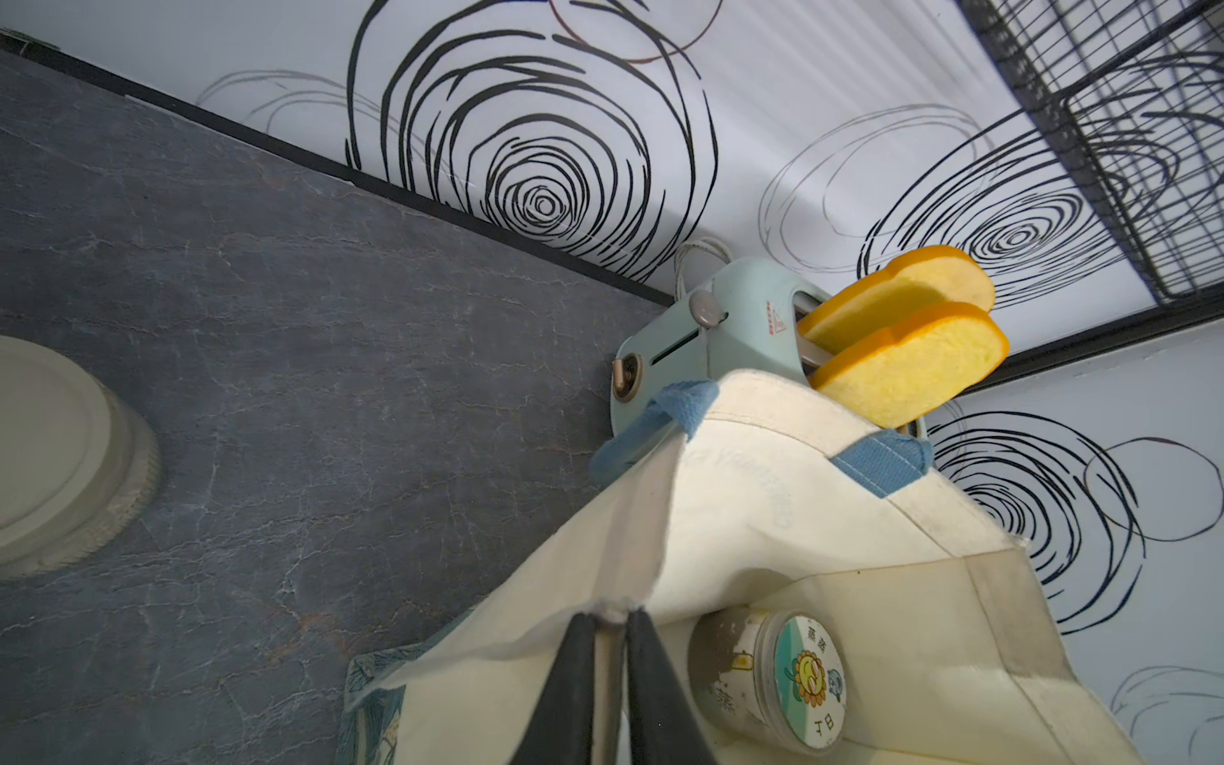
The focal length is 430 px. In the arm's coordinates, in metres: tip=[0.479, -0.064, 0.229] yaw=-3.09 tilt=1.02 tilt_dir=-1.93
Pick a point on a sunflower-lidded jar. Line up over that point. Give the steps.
Sunflower-lidded jar: at (767, 673)
Where the gripper would land: (413, 609)
Offset right in the picture ≈ 0.211 m
Offset up in the picture ≈ -0.039 m
Picture right, in the arm's axes = (cos(yaw), sin(yaw)) = (cos(-3.09), sin(-3.09)) = (-0.999, -0.052)
Picture up, in the arm's axes = (-sin(yaw), cos(yaw)) = (0.052, -0.999)
Move = offset right · picture right + offset up · picture up = 0.211 · (-0.999, -0.052) + (-0.039) · (0.052, -0.999) = (-0.213, 0.028) m
Target = tip + move = (0.479, -0.064) + (-0.213, 0.028) = (0.266, -0.036) m
Distance to move = √((-0.213)² + 0.028²) = 0.215 m
Lined up to begin with (within 0.02 m)? 0.215 ≥ 0.02, so no
